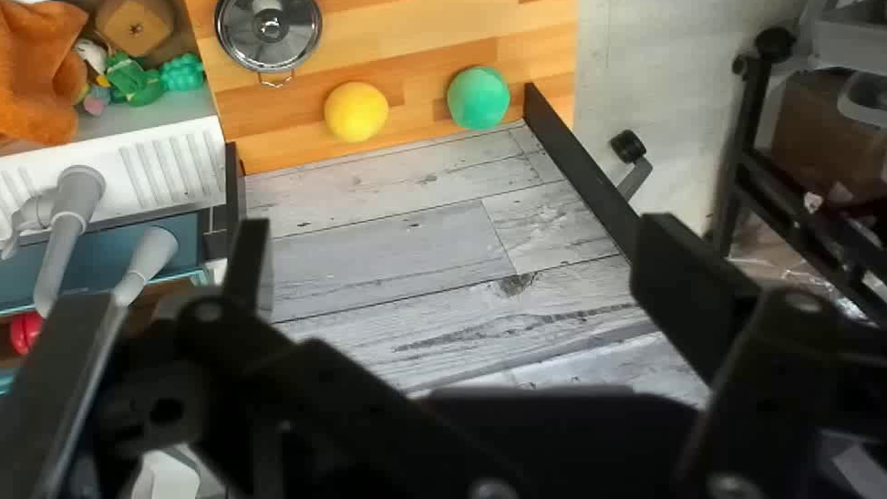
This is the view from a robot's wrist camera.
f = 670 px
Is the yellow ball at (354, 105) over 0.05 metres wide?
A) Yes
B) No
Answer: A
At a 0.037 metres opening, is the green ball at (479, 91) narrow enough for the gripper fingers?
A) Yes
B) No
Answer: B
